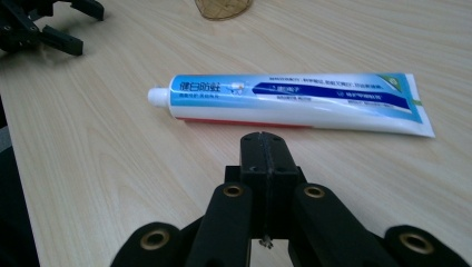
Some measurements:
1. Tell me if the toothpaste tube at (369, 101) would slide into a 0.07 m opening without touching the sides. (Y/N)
Y.
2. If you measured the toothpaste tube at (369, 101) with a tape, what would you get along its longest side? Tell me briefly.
0.204 m or so.
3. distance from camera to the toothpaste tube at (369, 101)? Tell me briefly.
The depth is 0.167 m.
